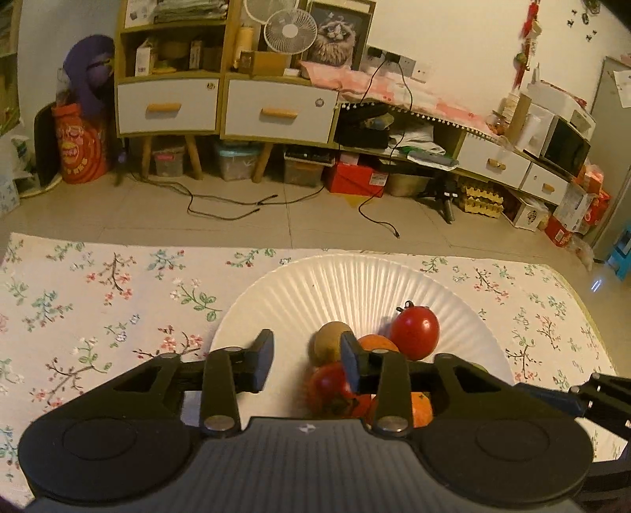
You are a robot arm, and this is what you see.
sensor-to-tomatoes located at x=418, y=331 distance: 187mm
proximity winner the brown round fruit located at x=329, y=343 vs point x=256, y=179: The brown round fruit located at x=329, y=343
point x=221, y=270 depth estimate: 252mm
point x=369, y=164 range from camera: 1086mm
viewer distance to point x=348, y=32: 881mm
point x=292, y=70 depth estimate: 869mm
